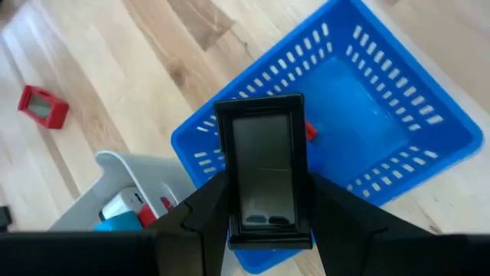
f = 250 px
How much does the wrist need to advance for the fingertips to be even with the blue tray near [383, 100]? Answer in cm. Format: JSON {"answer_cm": 8.5}
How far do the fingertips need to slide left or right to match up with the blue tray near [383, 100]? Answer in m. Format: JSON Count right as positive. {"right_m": 0.091}
